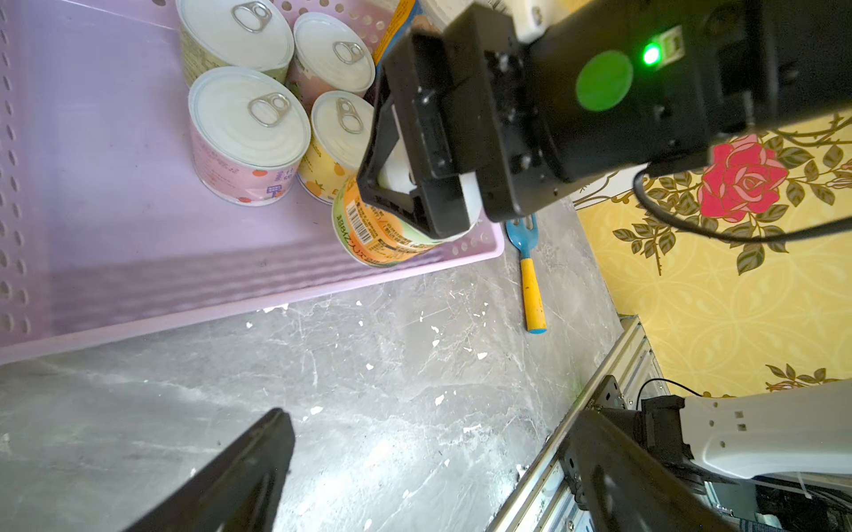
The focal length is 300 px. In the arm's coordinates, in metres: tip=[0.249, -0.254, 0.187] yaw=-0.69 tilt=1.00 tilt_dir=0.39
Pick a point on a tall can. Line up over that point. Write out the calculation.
Tall can: pixel (250, 130)
Spot straight below the gripper: (291, 399)
Error right in the image ≈ -0.066 m
Error up in the image ≈ 0.167 m
Image right, in the arm's axes = (cos(yaw), sin(yaw)) = (cos(-0.69), sin(-0.69)) = (0.771, -0.637)
Image up, in the arm's axes = (-sin(yaw), cos(yaw)) = (0.637, 0.771)
Move = error right · image right + error up · image up = -0.066 · (0.771, -0.637) + 0.167 · (0.637, 0.771) = (0.055, 0.171) m
Goal = tip + move = (0.249, -0.254) + (0.055, 0.171) = (0.304, -0.083) m
Distance to move = √(0.055² + 0.171²) = 0.180 m
Lined up to begin with (within 0.02 m)? 0.180 ≥ 0.02, so no
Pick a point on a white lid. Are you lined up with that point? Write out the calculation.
White lid: pixel (223, 91)
Spot straight below the gripper: (291, 399)
Error right in the image ≈ -0.087 m
Error up in the image ≈ 0.187 m
Image right, in the arm's axes = (cos(yaw), sin(yaw)) = (cos(-0.69), sin(-0.69)) = (0.771, -0.637)
Image up, in the arm's axes = (-sin(yaw), cos(yaw)) = (0.637, 0.771)
Move = error right · image right + error up · image up = -0.087 · (0.771, -0.637) + 0.187 · (0.637, 0.771) = (0.052, 0.200) m
Goal = tip + move = (0.249, -0.254) + (0.052, 0.200) = (0.301, -0.054) m
Distance to move = √(0.052² + 0.200²) = 0.207 m
Lined up (within 0.02 m)? 0.207 ≥ 0.02, so no
